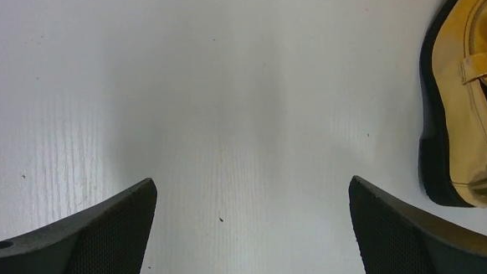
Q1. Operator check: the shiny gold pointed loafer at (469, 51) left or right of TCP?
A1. Right

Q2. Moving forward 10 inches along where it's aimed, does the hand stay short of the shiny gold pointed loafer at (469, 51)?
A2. No

